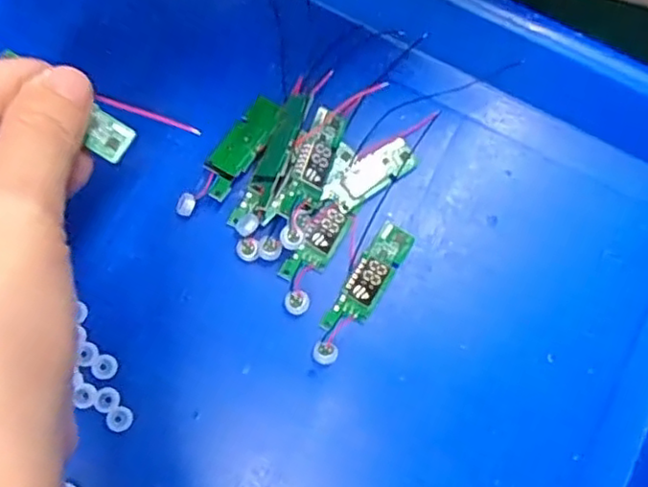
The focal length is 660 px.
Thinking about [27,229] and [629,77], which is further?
[629,77]

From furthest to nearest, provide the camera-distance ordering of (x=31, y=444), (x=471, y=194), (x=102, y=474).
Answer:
(x=471, y=194), (x=102, y=474), (x=31, y=444)

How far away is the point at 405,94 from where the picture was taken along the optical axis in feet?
0.804

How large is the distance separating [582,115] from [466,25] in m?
0.053

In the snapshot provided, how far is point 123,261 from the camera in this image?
224 mm

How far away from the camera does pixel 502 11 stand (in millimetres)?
225

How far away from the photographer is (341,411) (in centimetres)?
21.6

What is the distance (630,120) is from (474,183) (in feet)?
0.190

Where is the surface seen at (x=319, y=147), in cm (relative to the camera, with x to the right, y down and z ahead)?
(-0.1, -3.3, 22.4)

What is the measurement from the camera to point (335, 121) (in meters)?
0.230

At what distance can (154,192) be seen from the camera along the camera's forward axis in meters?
0.227

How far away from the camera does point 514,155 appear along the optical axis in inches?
9.41

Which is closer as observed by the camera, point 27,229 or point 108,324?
point 27,229

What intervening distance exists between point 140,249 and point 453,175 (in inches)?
4.45

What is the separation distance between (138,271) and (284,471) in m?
0.082

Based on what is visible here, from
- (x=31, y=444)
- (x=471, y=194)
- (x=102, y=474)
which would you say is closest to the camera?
(x=31, y=444)

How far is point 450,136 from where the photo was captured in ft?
0.788

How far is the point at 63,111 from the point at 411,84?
0.128m

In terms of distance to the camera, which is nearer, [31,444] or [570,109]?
[31,444]

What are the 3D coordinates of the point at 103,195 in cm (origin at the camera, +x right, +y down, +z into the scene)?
(-7.6, -1.7, 22.6)

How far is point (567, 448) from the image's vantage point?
0.218 m

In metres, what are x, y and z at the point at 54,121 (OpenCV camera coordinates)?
(-0.068, -0.031, 0.167)
